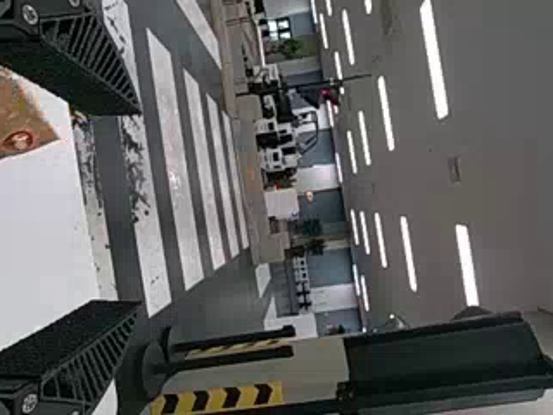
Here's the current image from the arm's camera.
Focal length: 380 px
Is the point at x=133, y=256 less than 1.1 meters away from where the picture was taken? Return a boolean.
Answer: False
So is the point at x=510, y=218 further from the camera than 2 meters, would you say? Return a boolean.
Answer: True
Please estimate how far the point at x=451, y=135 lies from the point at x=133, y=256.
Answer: 3.30 meters
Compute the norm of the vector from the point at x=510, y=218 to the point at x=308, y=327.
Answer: 5.07 meters
